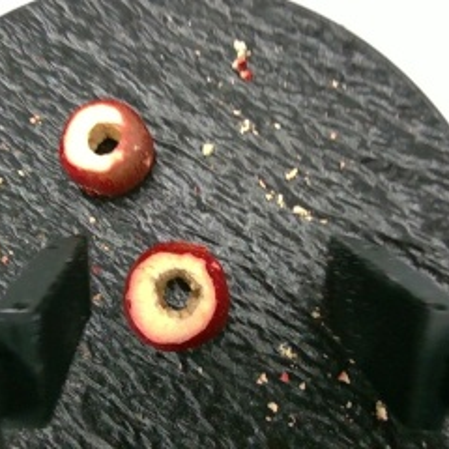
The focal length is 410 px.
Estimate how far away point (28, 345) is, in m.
0.066
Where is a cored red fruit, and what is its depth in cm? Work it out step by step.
Pixel: (173, 326)
Edges: (176, 242), (176, 350)
Span in the image = 350 − 242 = 108 px
Physical span ≈ 3.0 cm
Distance = focal length × physical span / span in the image = 410 × 3.0 / 108 = 11.4 cm
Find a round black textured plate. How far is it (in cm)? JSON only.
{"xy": [345, 124], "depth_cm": 12.6}
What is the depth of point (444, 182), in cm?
11.6
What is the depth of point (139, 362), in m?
0.128
